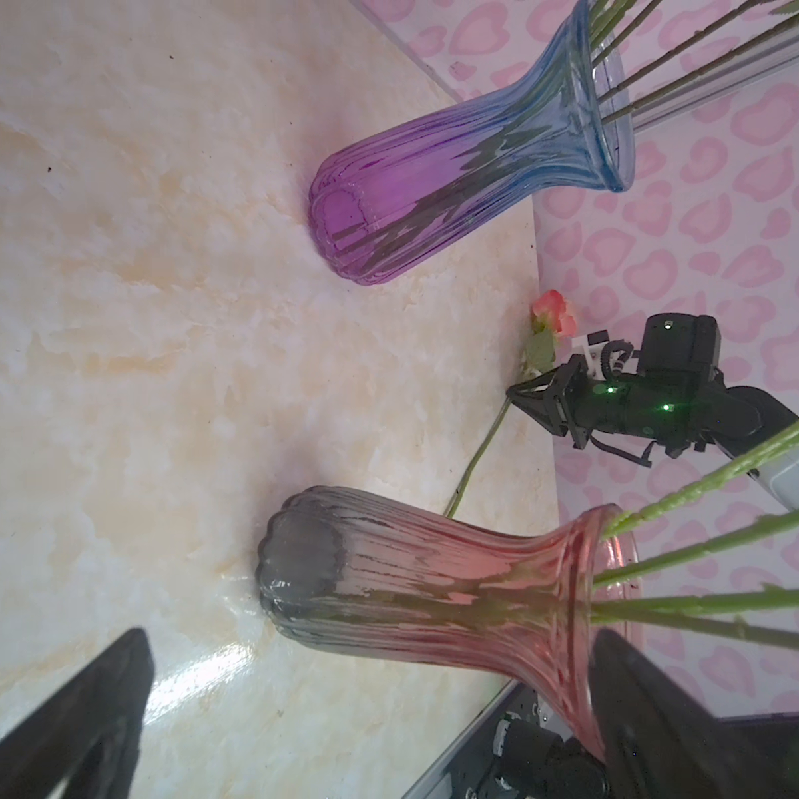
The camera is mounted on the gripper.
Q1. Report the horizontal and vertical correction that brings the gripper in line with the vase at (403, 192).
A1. Right 3.2 cm; up 6.7 cm

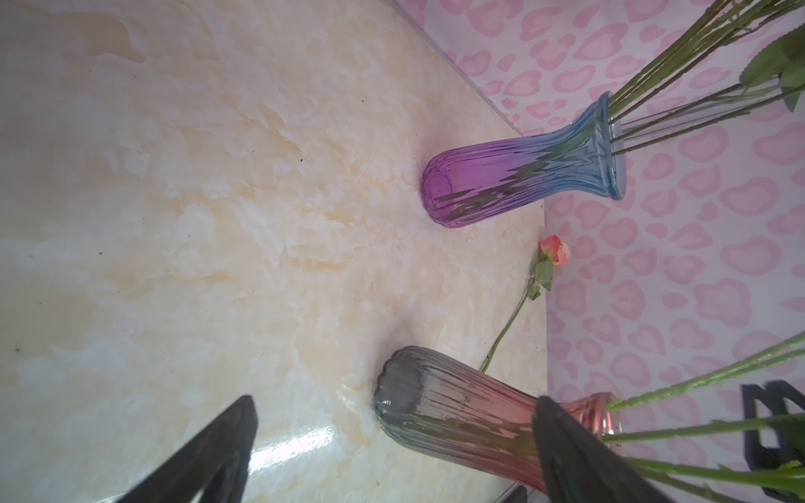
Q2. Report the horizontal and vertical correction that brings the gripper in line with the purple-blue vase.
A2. Right 11.9 cm; up 0.2 cm

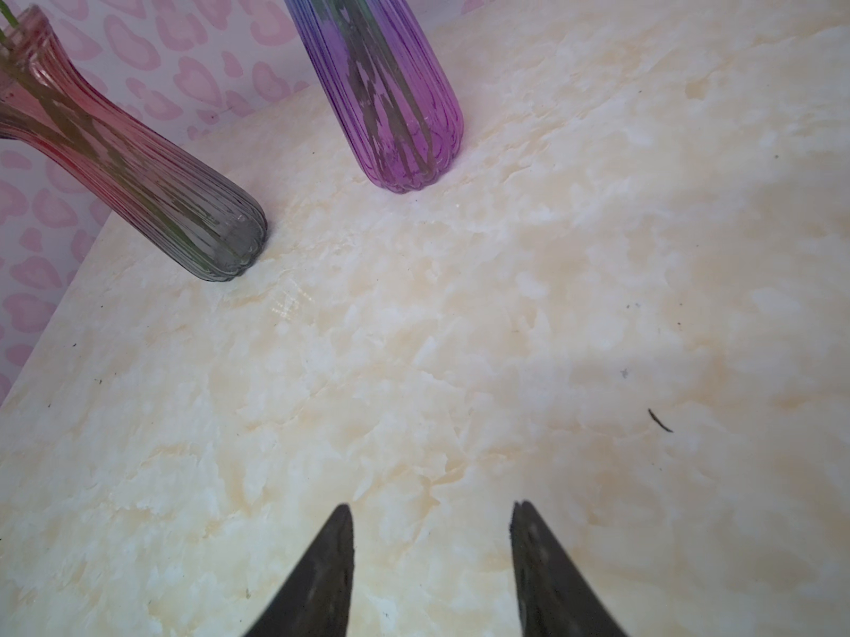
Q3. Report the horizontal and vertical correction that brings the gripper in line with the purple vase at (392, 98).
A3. Left 2.4 cm; up 10.6 cm

